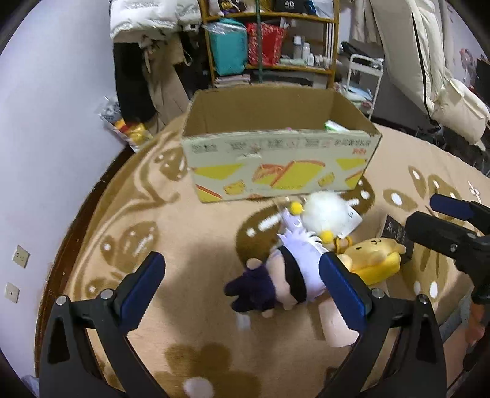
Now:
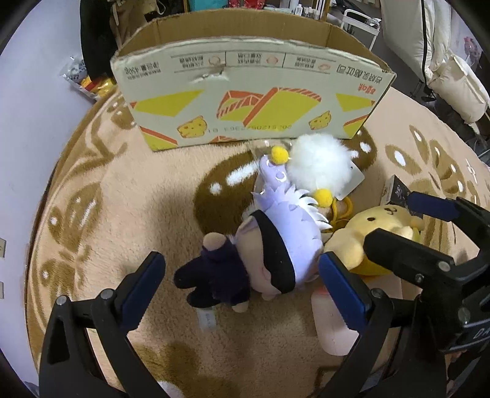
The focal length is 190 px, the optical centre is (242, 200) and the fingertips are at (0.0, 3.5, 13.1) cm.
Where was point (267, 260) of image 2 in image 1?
[287, 277]
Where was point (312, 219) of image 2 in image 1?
[317, 250]
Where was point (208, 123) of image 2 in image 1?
[246, 185]
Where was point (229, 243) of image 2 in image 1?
[263, 266]
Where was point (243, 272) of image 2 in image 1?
[271, 286]
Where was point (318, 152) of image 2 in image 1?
[323, 205]
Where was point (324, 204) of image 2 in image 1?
[327, 241]
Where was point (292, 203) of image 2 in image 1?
[304, 240]
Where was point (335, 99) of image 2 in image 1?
[336, 163]
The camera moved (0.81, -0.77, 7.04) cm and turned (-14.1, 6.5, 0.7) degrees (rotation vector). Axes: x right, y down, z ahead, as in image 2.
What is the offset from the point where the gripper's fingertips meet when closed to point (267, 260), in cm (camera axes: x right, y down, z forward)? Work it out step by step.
Same point in image 1: (287, 277)
Lens distortion: too large to triangulate
Depth ≈ 11.1 cm
Right of the camera ≈ 1.5 cm
Down from the camera ≈ 3.7 cm
Offset = (right, down, depth) − fingertips = (1.5, 3.7, 11.1) − (0.0, 3.5, 13.1) = (1.5, 0.2, -2.0) cm
Between the fingers? yes
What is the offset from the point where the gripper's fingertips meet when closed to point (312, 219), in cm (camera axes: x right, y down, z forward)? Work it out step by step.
Same point in image 1: (317, 250)
Lens distortion: too large to triangulate
Depth ≈ 12.6 cm
Right of the camera ≈ 4.9 cm
Down from the camera ≈ 1.3 cm
Offset = (right, down, depth) − fingertips = (4.9, 1.3, 12.6) − (0.0, 3.5, 13.1) = (4.9, -2.2, -0.5) cm
Between the fingers? no
